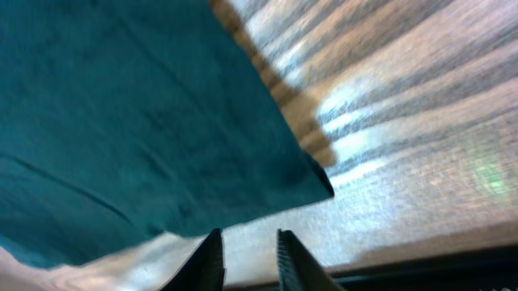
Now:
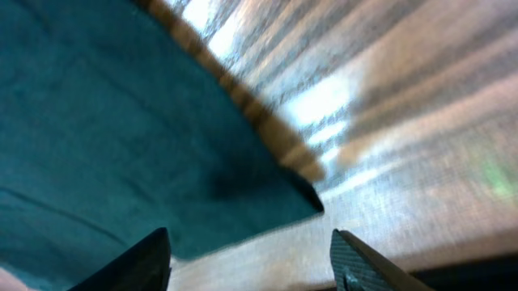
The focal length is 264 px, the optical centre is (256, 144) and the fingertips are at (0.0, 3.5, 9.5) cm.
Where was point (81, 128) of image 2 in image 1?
[105, 98]
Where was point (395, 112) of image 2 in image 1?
[413, 102]
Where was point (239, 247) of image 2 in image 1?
[242, 229]
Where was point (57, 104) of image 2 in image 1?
[86, 73]
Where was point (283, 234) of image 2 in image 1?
[287, 218]
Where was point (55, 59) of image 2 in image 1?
[94, 25]
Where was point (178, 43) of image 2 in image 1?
[218, 20]
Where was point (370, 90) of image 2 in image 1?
[393, 80]
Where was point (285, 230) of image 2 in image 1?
[290, 214]
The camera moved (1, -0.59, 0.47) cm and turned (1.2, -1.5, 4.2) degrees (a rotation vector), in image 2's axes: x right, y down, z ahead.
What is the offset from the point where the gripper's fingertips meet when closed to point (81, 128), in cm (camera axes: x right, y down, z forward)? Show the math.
Match in image 1: (105, 98)
Lens distortion: small
With the camera's turn undone = (105, 98) rotated by (-1.2, 1.5, -4.2) degrees = (112, 115)
Shift in x = 112 - 81 = 31 px
Pixels from centre = 112 - 256 = -144 px
Depth = (focal length · move right - pixels from centre · move ahead) / shift = (264 · 1 - (-144) · 0.47) / 31 = (264 - (-67.68)) / 31 = 331.68 / 31 = 10.7 cm
Right of the camera = (x - centre x) · depth / focal length = (81 - 256) · 10.7 / 264 = -7.1 cm
Down from the camera = (y - centre y) · depth / focal length = (128 - 144) · 10.7 / 264 = -0.6 cm
From the fingertips = (right, down, depth) - fingertips = (-7.1, -0.6, 10.7) - (0.0, 3.5, 9.5) = (-7.1, -4.1, 1.2) cm
Is that point where the fingertips would close? no
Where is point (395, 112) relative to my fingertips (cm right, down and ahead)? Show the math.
Match in image 1: (413, 102)
Lens distortion: small
With the camera's turn undone = (413, 102) rotated by (-1.2, 1.5, -4.2) degrees = (419, 95)
Shift in x = 419 - 395 = 24 px
Pixels from centre = 419 - 256 = 163 px
Depth = (focal length · move right - pixels from centre · move ahead) / shift = (264 · 1 - 163 · 0.47) / 24 = (264 - 76.61) / 24 = 187.39 / 24 = 7.8 cm
Right of the camera = (x - centre x) · depth / focal length = (395 - 256) · 7.8 / 264 = 4.1 cm
Down from the camera = (y - centre y) · depth / focal length = (112 - 144) · 7.8 / 264 = -0.9 cm
From the fingertips = (right, down, depth) - fingertips = (4.1, -0.9, 7.8) - (0.0, 3.5, 9.5) = (4.1, -4.4, -1.7) cm
Is that point where the fingertips would close? no
